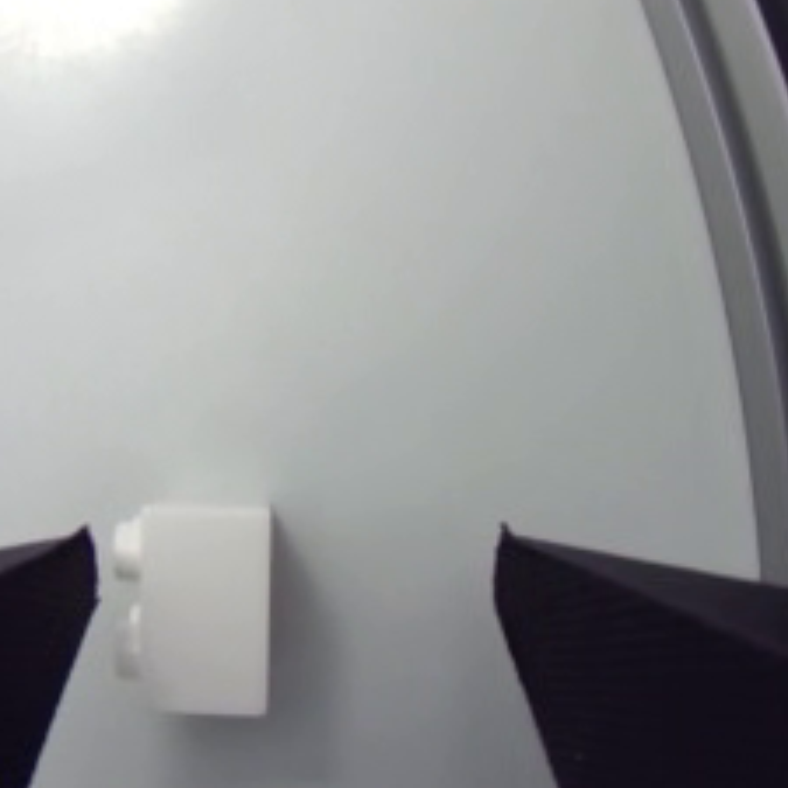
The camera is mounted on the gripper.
### Report the depth value at the white brick. Reply in plain English.
That's 4 inches.

### 2 inches of clearance, enough for the white brick?
Yes

